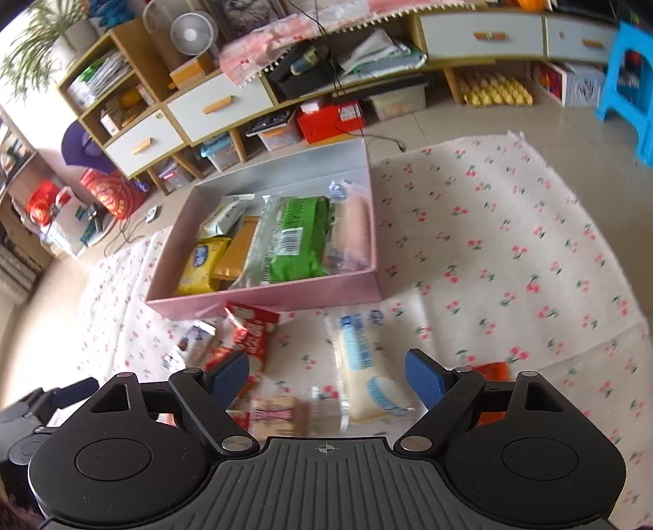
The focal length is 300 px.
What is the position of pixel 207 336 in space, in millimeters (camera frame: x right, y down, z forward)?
(-121, 56, 286)

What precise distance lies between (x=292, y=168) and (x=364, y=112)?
810mm

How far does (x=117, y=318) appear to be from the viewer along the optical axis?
1.233 feet

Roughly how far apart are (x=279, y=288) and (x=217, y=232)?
0.491ft

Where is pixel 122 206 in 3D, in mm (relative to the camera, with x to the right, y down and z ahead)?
(-1051, -384, 1273)

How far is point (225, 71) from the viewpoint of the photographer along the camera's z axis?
0.786 m

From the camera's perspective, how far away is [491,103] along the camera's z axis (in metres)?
0.876

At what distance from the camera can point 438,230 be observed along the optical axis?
0.281 m

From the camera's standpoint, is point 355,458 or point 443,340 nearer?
point 355,458

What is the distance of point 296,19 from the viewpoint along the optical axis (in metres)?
0.715

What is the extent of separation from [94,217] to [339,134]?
1.419 metres

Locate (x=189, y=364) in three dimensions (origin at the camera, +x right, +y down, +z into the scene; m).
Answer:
(-0.137, 0.082, 0.272)

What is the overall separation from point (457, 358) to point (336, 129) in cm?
99.4

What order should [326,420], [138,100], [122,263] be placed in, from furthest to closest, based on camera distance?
[138,100] → [122,263] → [326,420]

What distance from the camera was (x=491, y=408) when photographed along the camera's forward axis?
7.9 cm

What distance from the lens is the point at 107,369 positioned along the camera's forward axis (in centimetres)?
32.8

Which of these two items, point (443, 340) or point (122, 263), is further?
point (122, 263)

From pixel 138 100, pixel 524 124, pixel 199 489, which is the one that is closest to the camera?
pixel 199 489

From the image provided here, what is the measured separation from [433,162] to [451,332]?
8.57 inches

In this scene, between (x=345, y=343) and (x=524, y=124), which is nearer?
(x=345, y=343)

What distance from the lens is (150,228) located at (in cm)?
114.7

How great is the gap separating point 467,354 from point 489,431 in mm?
172

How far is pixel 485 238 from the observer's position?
0.259 meters
